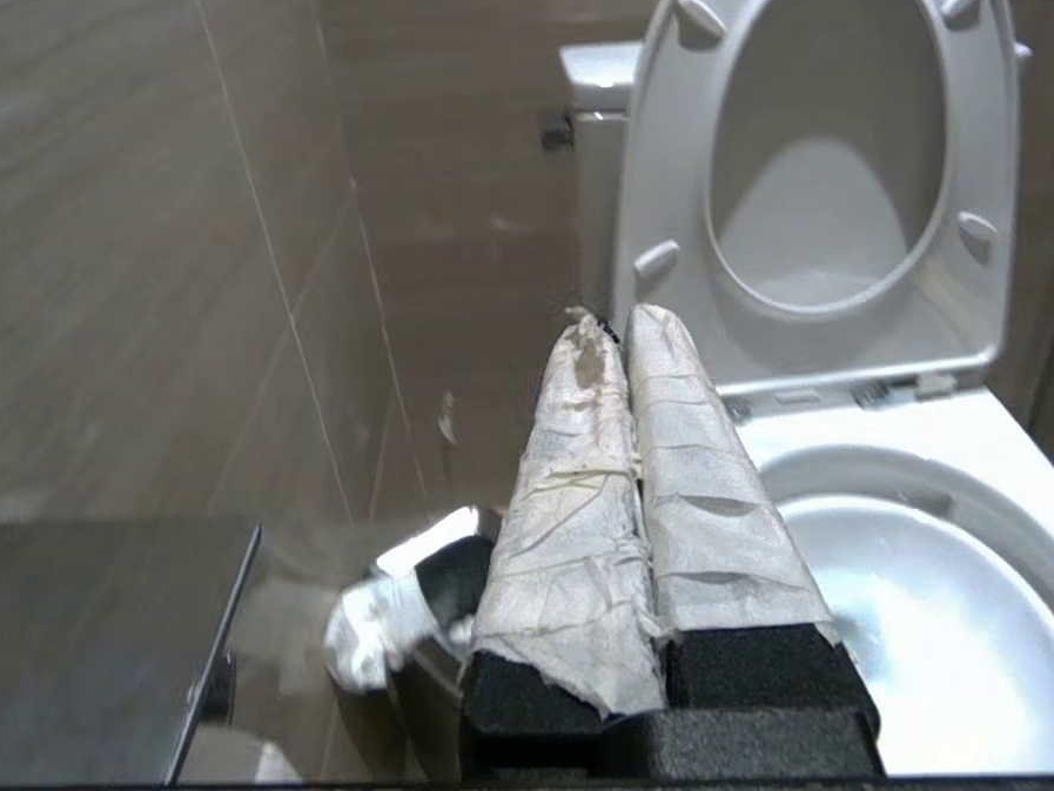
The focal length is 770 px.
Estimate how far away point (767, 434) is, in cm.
76.1
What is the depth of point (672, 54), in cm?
62.8
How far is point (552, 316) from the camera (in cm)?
110.2
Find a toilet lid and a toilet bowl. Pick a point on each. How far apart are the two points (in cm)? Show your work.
Toilet lid: at (820, 181), depth ≈ 70.6 cm
Toilet bowl: at (794, 131), depth ≈ 68.1 cm
Difference in the image plane ≈ 5.0 cm
Depth difference = 70.6 - 68.1 = 2.5 cm
Straight-line distance = √(difference in the image plane² + depth difference²) = √(5.0² + 2.5²) = 5.6 cm
